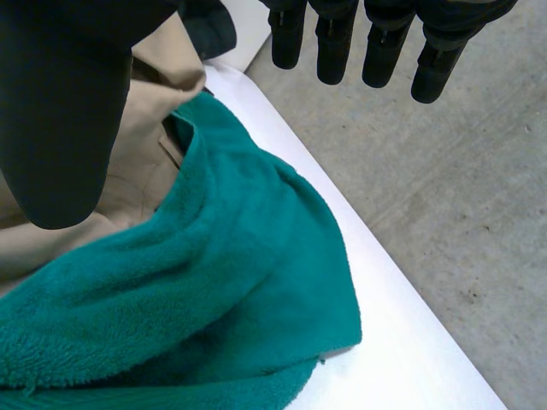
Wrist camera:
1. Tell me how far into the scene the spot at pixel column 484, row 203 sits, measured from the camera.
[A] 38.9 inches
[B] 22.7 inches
[B] 22.7 inches
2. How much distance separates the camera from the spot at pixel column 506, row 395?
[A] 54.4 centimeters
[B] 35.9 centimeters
[A] 54.4 centimeters
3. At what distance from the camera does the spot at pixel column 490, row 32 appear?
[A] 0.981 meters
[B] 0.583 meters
[B] 0.583 meters
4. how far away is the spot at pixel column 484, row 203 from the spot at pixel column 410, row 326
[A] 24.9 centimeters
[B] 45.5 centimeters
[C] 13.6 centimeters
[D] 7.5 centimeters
[A] 24.9 centimeters
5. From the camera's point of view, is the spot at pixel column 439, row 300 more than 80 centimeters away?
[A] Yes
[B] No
[B] No
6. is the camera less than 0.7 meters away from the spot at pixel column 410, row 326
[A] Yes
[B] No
[A] Yes
